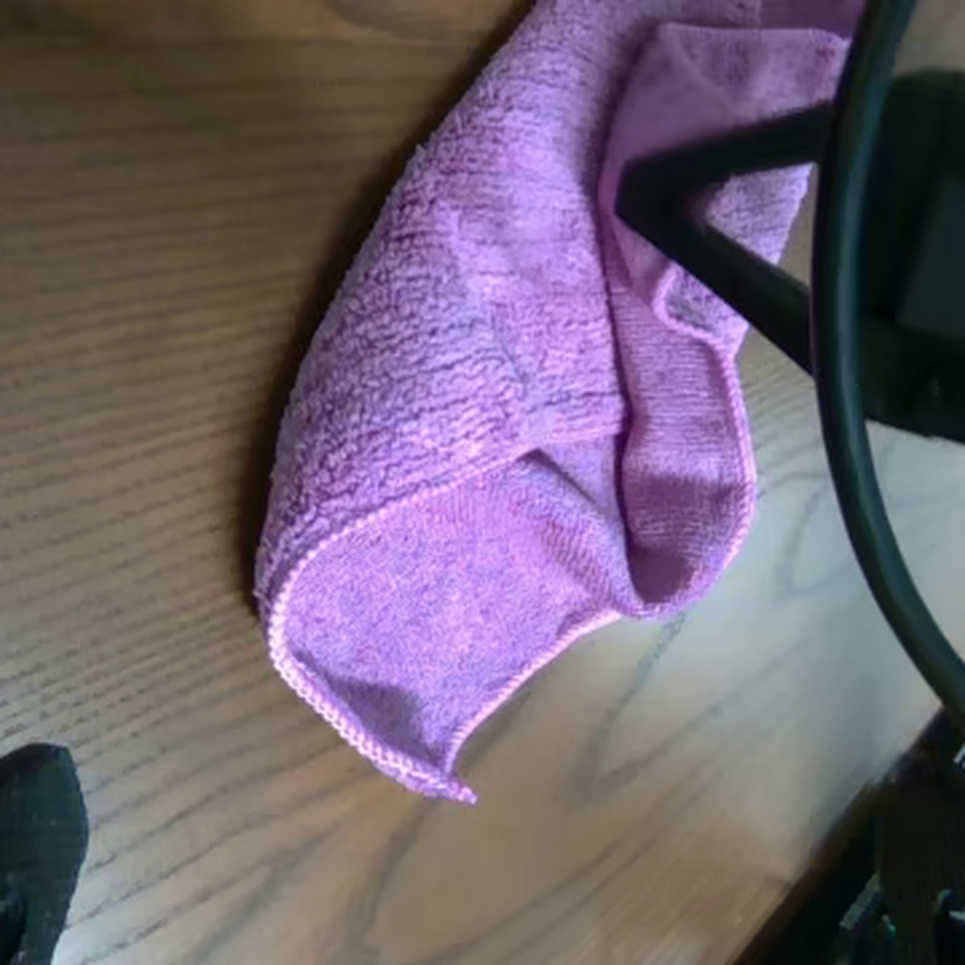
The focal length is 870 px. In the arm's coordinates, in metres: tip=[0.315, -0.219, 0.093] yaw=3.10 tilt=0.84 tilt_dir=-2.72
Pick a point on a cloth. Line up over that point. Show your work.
Cloth: pixel (510, 481)
Where the gripper would land: (87, 610)
Error right in the picture ≈ 0.105 m
Error up in the picture ≈ 0.018 m
Picture right, in the arm's axes = (cos(yaw), sin(yaw)) = (cos(3.10), sin(3.10)) = (-0.999, 0.042)
Picture up, in the arm's axes = (-sin(yaw), cos(yaw)) = (-0.042, -0.999)
Move = error right × picture right + error up × picture up = 0.105 × (-0.999, 0.042) + 0.018 × (-0.042, -0.999) = (-0.106, -0.014) m
Goal = tip + move = (0.315, -0.219) + (-0.106, -0.014) = (0.209, -0.233) m
Length of the move = √((-0.106)² + (-0.014)²) = 0.107 m
Lined up before moving (within 0.02 m)? 0.107 ≥ 0.02, so no
